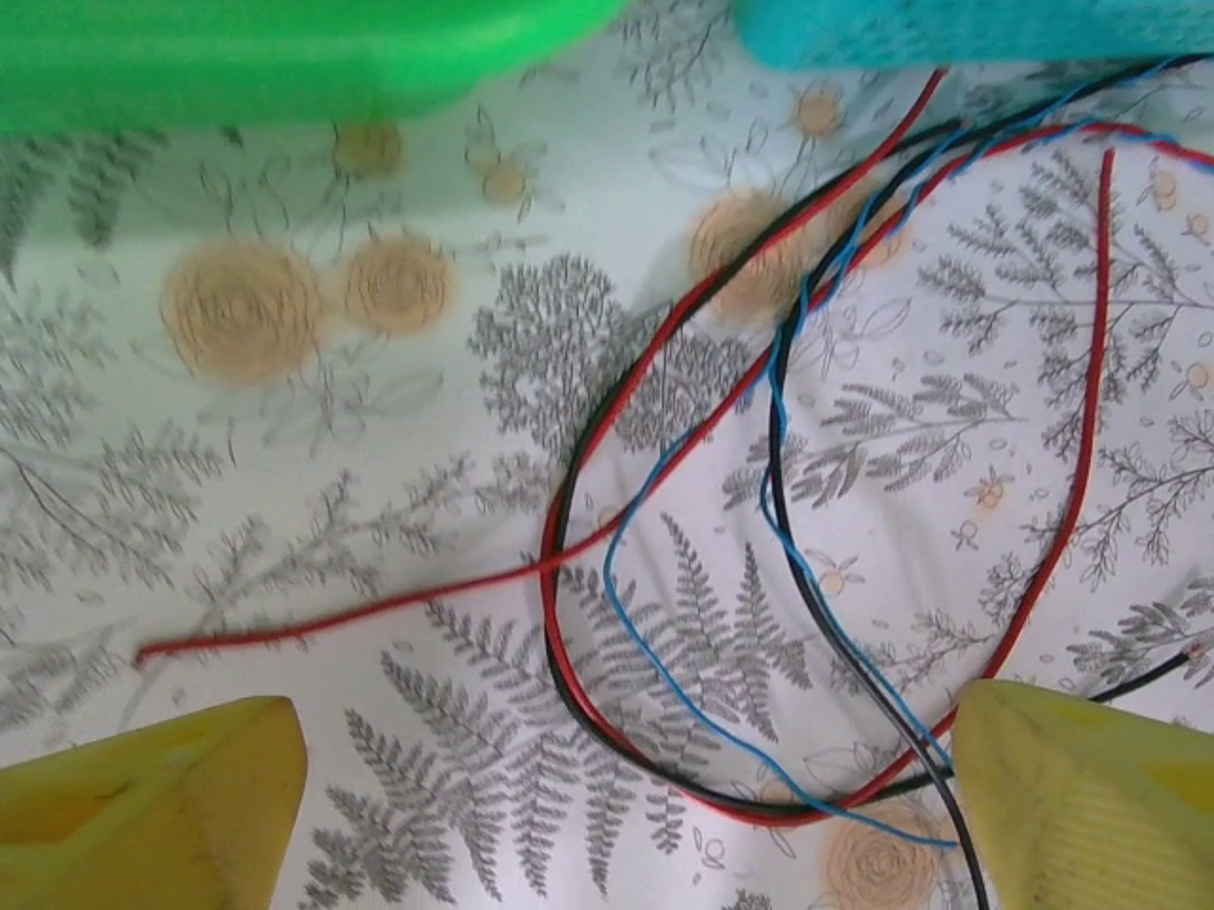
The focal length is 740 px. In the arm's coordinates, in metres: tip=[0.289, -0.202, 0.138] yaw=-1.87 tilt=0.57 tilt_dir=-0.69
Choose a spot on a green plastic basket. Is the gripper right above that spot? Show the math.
Green plastic basket: at (86, 65)
Where the gripper would land: (527, 607)
Offset right in the image ≈ -0.074 m
Offset up in the image ≈ 0.093 m
Image right, in the arm's axes = (cos(yaw), sin(yaw)) = (cos(-1.87), sin(-1.87)) = (-0.295, -0.956)
Image up, in the arm's axes = (-sin(yaw), cos(yaw)) = (0.956, -0.295)
Move = offset right · image right + offset up · image up = -0.074 · (-0.295, -0.956) + 0.093 · (0.956, -0.295) = (0.111, 0.043) m
Goal = tip + move = (0.289, -0.202) + (0.111, 0.043) = (0.400, -0.159) m
Distance to move = √(0.111² + 0.043²) = 0.119 m
Lined up (within 0.02 m)? 0.119 ≥ 0.02, so no
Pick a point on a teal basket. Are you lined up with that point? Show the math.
Teal basket: at (786, 33)
Where the gripper would land: (527, 607)
Offset right in the image ≈ 0.069 m
Offset up in the image ≈ 0.156 m
Image right, in the arm's axes = (cos(yaw), sin(yaw)) = (cos(-1.87), sin(-1.87)) = (-0.295, -0.956)
Image up, in the arm's axes = (-sin(yaw), cos(yaw)) = (0.956, -0.295)
Move = offset right · image right + offset up · image up = 0.069 · (-0.295, -0.956) + 0.156 · (0.956, -0.295) = (0.129, -0.112) m
Goal = tip + move = (0.289, -0.202) + (0.129, -0.112) = (0.418, -0.314) m
Distance to move = √(0.129² + (-0.112)²) = 0.171 m
Lined up (within 0.02 m)? 0.171 ≥ 0.02, so no
